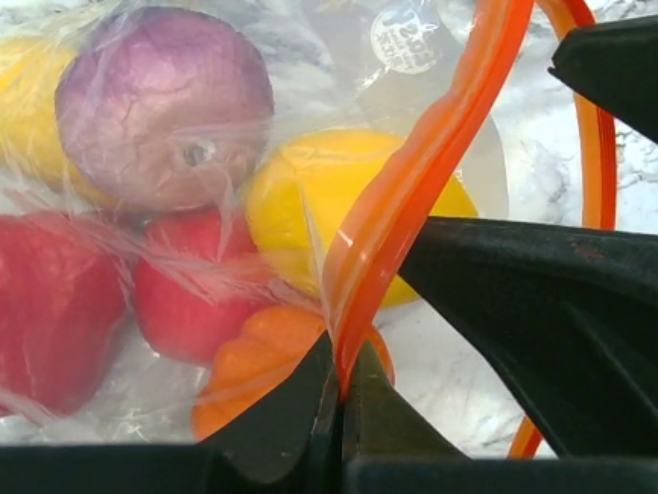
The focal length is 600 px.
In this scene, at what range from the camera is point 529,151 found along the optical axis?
34.8 cm

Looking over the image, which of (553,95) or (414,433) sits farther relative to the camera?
(553,95)

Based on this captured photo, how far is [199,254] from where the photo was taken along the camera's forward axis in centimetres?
24.3

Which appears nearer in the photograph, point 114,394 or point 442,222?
point 442,222

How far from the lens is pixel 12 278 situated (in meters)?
0.235

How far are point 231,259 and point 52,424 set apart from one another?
122mm

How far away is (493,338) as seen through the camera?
10.8 cm

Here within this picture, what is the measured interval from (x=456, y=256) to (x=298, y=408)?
0.037m

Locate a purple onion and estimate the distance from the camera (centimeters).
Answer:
[164, 104], 20.6 centimeters

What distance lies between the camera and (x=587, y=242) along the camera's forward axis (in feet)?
0.286

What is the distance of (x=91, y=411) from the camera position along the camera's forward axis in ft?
0.931

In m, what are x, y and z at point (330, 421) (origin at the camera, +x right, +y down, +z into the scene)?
(0.000, 0.026, 0.089)

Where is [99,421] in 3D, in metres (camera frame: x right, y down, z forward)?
(-0.110, 0.084, 0.288)

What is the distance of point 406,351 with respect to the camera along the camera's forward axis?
1.068ft

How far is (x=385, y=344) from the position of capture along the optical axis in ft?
1.060

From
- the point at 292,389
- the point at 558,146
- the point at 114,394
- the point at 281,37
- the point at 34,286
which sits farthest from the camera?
the point at 558,146

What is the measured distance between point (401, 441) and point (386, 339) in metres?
0.247

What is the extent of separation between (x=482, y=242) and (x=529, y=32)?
30.0 cm
